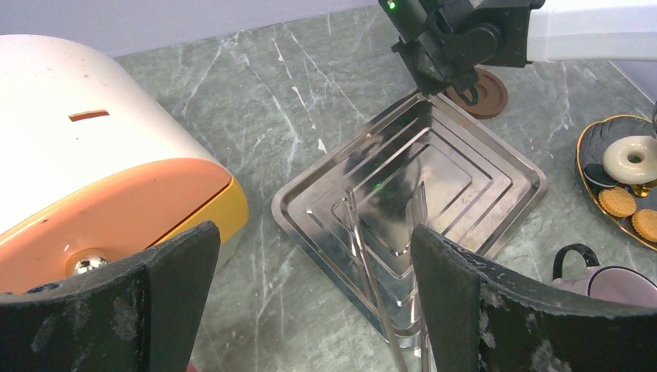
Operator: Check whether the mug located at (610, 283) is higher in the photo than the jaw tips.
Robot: no
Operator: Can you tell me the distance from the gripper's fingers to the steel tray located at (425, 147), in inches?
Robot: 16.1 inches
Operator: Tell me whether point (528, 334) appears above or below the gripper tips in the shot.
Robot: below
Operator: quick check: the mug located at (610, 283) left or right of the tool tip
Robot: right
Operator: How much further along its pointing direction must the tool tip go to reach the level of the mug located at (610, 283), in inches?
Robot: 2.8 inches
